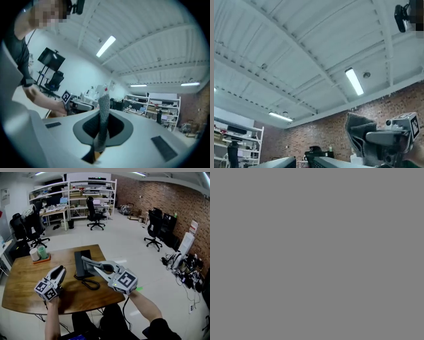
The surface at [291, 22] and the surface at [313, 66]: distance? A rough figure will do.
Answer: ~4ft
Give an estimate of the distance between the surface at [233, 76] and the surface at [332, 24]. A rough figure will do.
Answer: ~10ft
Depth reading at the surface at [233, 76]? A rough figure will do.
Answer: ~8ft
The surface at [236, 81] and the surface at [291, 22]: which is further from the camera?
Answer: the surface at [236, 81]
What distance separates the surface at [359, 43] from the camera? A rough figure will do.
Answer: ~8ft
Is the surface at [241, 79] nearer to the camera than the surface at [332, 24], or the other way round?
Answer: the surface at [332, 24]
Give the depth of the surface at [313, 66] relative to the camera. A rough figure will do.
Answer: ~8ft
